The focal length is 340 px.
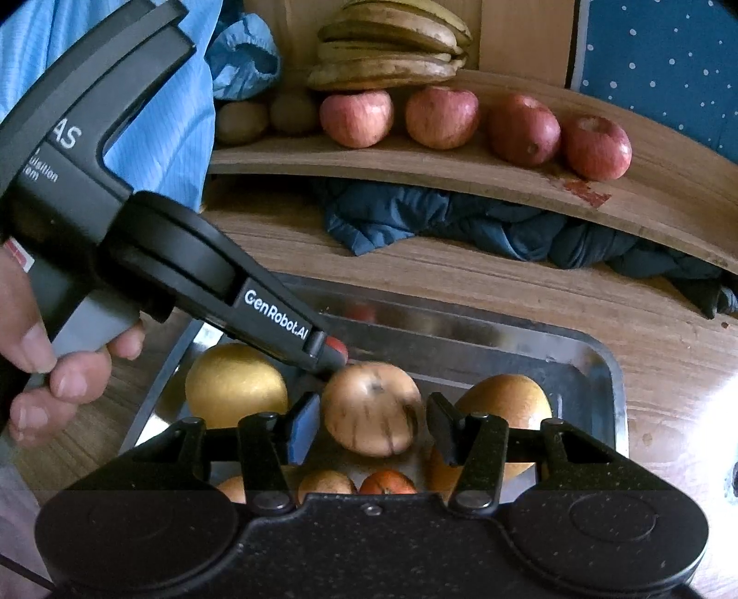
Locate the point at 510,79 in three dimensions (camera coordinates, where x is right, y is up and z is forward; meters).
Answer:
(0.132, 0.224, 0.249)

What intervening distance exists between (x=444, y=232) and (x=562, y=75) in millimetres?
208

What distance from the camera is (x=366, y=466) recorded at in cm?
18.1

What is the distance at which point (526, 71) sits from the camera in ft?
0.810

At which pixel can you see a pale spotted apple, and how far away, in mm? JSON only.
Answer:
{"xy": [371, 407], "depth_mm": 131}

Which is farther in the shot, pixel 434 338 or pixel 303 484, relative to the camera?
pixel 434 338

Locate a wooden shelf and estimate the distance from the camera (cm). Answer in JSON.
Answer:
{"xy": [461, 171], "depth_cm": 25.7}

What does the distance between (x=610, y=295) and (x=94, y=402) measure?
17.31 inches

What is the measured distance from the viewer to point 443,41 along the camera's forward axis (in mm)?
215

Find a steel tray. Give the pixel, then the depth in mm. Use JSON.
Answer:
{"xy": [605, 368], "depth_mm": 196}

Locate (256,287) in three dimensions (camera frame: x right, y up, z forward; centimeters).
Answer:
(-3.2, 0.9, 9.4)

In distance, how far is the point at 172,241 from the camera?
0.236 ft

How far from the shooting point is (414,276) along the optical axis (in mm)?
277

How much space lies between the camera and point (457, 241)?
0.990ft

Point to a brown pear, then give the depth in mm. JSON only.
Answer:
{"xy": [502, 404], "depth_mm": 152}

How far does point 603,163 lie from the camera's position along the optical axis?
0.221 metres

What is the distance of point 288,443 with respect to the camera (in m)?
0.094

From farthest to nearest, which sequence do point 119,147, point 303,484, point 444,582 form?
point 119,147
point 303,484
point 444,582

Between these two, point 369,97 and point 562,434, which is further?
point 369,97

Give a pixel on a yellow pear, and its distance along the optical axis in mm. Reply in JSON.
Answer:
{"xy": [235, 385], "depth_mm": 163}

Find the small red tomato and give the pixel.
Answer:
(337,345)

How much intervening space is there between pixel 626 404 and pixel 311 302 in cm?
23.3

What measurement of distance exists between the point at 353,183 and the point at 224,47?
0.670 feet
